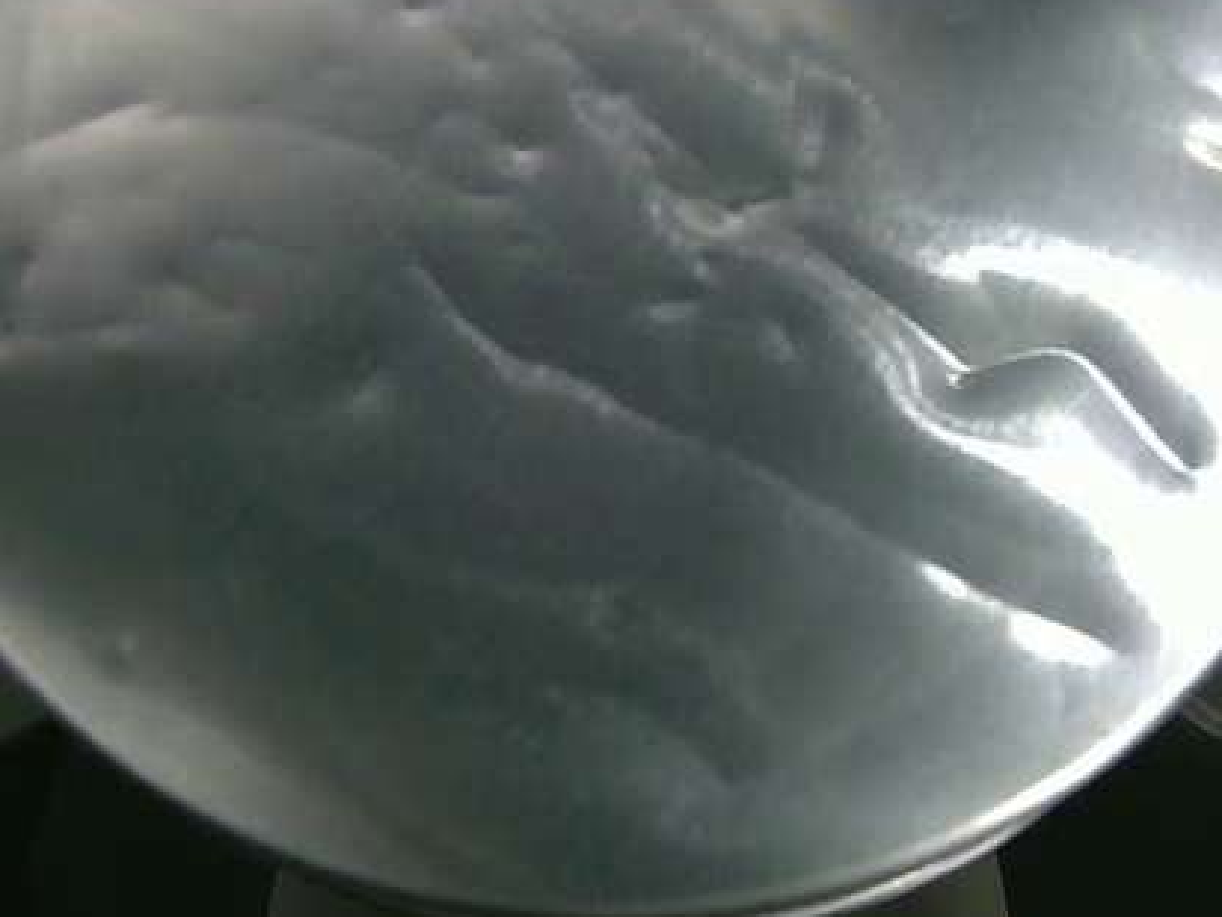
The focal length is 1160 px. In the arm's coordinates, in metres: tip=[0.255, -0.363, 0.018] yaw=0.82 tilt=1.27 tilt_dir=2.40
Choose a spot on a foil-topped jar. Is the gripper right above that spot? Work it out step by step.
Foil-topped jar: pixel (615, 327)
Going straight down, the gripper lands at: (636, 539)
Offset right in the image ≈ 0.004 m
Offset up in the image ≈ -0.013 m, ignoring height (the point only appears above the landing spot because of the viewpoint)
Image right, in the arm's axes = (cos(yaw), sin(yaw)) = (cos(0.82), sin(0.82)) = (0.682, 0.731)
Image up, in the arm's axes = (-sin(yaw), cos(yaw)) = (-0.731, 0.682)
Move = offset right · image right + offset up · image up = 0.004 · (0.682, 0.731) + (-0.013) · (-0.731, 0.682) = (0.012, -0.006) m
New position = tip + move = (0.255, -0.363) + (0.012, -0.006) = (0.267, -0.369) m
Distance to move = √(0.012² + (-0.006)²) = 0.013 m
Lined up (within 0.02 m)? 0.013 < 0.02, so yes
